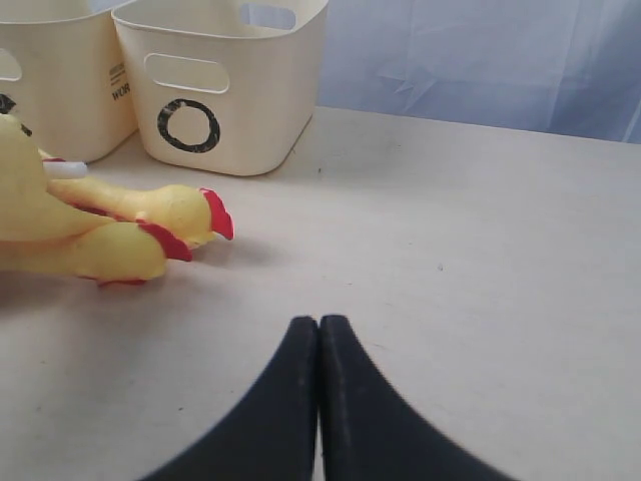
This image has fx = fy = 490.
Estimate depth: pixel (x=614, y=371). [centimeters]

33.9 centimeters

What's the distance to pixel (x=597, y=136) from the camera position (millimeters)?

755 millimeters

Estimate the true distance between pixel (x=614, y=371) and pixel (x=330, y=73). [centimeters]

59.5 centimeters

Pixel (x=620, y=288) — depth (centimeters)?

41.0 centimeters

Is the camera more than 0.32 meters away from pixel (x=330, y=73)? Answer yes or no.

Yes

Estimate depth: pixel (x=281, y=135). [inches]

20.1 inches

